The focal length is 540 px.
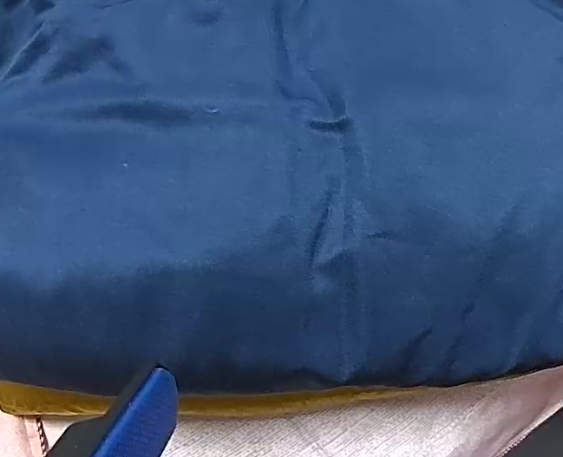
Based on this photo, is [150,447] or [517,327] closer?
[150,447]

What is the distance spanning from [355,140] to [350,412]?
0.584 ft

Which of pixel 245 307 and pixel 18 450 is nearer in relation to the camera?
pixel 245 307

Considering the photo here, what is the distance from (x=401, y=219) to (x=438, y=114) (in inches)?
1.94

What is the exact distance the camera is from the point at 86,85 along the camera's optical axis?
0.762 feet

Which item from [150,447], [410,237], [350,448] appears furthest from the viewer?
[350,448]

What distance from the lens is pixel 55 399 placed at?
297 mm

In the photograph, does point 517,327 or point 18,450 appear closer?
point 517,327

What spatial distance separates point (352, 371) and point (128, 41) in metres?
0.18

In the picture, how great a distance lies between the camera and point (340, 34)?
226 mm

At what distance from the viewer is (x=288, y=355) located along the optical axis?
0.676 feet

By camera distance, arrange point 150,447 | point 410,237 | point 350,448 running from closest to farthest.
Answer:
point 150,447, point 410,237, point 350,448

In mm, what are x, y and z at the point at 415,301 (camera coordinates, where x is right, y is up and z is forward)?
(51, -28, 201)

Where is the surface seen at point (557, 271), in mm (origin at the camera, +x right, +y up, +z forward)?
(115, -19, 203)

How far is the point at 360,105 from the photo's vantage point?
213 mm

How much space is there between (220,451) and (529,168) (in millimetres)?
240

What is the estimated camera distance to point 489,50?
0.734ft

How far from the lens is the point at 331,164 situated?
0.21 metres

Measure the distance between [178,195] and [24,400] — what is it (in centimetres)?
19.8

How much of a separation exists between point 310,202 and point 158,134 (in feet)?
0.23

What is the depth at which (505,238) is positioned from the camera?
20.1cm

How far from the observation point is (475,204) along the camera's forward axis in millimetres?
202

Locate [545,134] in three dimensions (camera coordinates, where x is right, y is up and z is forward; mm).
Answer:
(115, 41, 212)
